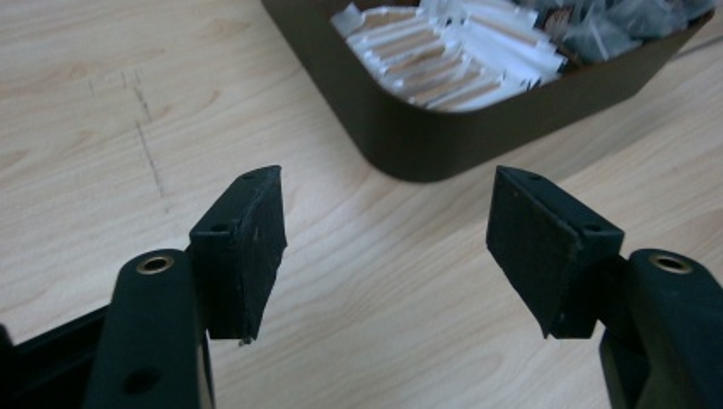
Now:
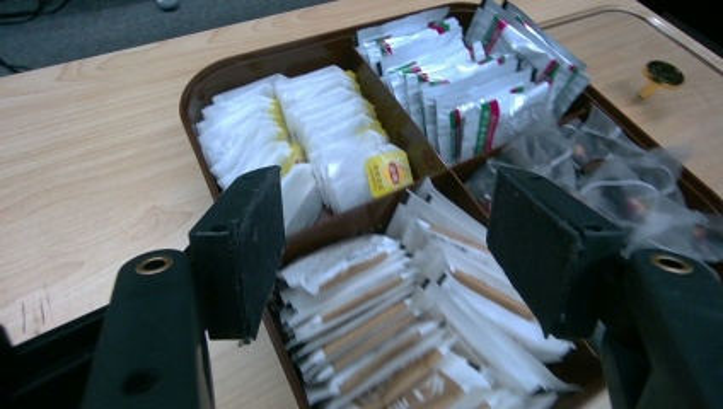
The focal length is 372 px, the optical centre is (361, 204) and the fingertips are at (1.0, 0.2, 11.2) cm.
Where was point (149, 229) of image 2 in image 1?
[215, 32]
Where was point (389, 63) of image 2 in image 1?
out of view
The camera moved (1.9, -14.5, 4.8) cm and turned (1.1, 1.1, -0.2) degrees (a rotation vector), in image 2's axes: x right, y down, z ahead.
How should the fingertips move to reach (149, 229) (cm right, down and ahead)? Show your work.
Match in image 1: (215, 32)
Lens distortion: small
Corrected for the turn = (215, 32) rotated by (-1.1, -1.1, 0.2) degrees = (209, 39)
Shift in y = 39 - 229 = -190 px
Pixels from centre = 39 - 204 = -165 px
Depth = (focal length · move down - pixels from centre · move ahead) / shift = (372 · (-14.5) - (-165) · 4.8) / (-190) = (-5394 - (-792)) / (-190) = -4602 / (-190) = 24.2 cm
Right of the camera ≈ -14.0 cm
Down from the camera ≈ 1.6 cm
From the fingertips = (right, down, depth) - fingertips = (-14.0, 1.6, 24.2) - (1.0, 0.2, 11.2) = (-15.0, 1.4, 13.0) cm
Would the fingertips close on that exact spot? no
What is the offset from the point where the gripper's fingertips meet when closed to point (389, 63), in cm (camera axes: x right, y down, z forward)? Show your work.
Match in image 1: out of view, so can't triangulate
Depth ≈ 25.6 cm
Right of the camera = (x - centre x) · depth / focal length = (389 - 361) · 25.6 / 372 = 1.9 cm
Down from the camera = (y - centre y) · depth / focal length = (63 - 204) · 25.6 / 372 = -9.7 cm
From the fingertips = (right, down, depth) - fingertips = (1.9, -9.7, 25.6) - (1.0, 0.2, 11.2) = (0.9, -9.9, 14.4) cm
Would the fingertips close on that exact spot? no
